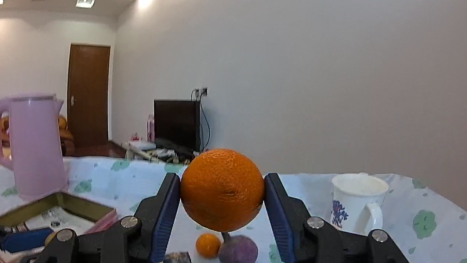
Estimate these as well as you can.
Prompt: If the robot shifts sideways to the camera's right, does it go toward or away from the pink kettle at 37,164? Return JSON.
Response: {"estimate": "away from"}

Prompt: Would a leftward swipe starting at the pink kettle at 37,164, as seen by the camera, head toward the orange at 222,186? Return JSON.
Response: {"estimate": "no"}

Prompt: Measuring distance in pixels from the image's bottom edge, which of the purple-brown fruit at 239,251 or the orange at 222,186 is farther? Return JSON.
Response: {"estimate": "the orange"}

